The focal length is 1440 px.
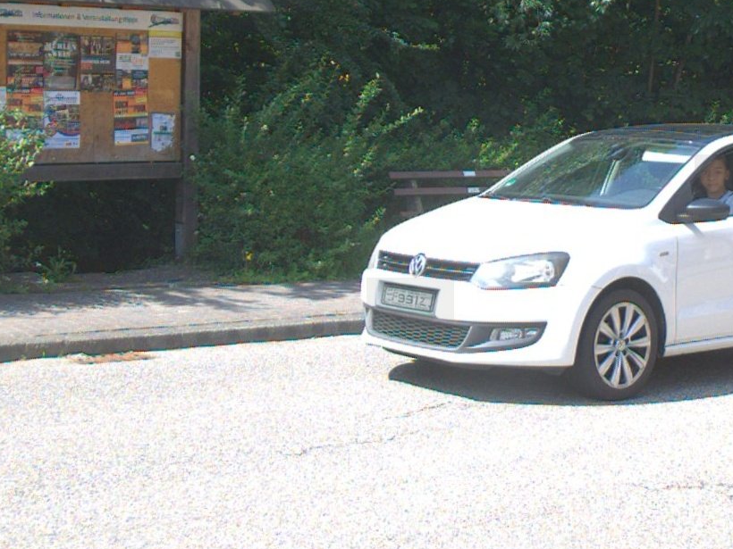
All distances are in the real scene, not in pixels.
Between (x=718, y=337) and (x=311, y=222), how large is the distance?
15.2 ft

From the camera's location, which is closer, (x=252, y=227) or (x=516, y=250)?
(x=516, y=250)

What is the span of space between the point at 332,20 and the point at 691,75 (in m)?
6.27

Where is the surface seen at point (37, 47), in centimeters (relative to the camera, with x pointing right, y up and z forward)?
(-251, 167, 1127)

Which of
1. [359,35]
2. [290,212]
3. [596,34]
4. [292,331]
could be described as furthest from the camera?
[596,34]

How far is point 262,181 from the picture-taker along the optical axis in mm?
11534

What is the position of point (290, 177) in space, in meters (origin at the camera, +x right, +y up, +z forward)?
(-0.60, 0.75, 11.61)

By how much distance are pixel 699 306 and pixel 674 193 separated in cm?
208

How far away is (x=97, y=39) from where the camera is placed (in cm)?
1153

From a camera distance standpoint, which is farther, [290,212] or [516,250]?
[290,212]

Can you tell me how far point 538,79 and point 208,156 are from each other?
6.73m

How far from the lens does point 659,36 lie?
704 inches

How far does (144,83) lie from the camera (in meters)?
11.8

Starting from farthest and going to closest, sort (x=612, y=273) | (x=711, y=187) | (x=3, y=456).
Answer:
(x=711, y=187) > (x=612, y=273) > (x=3, y=456)

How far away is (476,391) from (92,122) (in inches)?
199

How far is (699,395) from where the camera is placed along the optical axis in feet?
25.2

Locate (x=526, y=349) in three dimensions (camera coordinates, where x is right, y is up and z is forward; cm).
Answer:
(87, -39, 779)

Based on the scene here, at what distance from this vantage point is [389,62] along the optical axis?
55.7 ft

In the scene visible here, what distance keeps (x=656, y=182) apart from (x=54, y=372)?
166 inches

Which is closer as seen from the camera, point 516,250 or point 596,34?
point 516,250

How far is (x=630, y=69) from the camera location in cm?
2133

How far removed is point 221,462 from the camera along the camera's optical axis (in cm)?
606

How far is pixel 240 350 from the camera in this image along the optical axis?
9.05 metres
